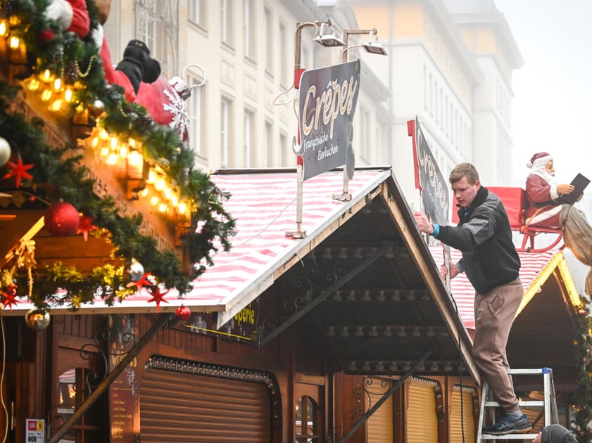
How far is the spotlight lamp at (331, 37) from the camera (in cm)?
1335.3
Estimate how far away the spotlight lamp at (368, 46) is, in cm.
1411.7
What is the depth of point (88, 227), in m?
7.62
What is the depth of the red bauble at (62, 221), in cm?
717.8
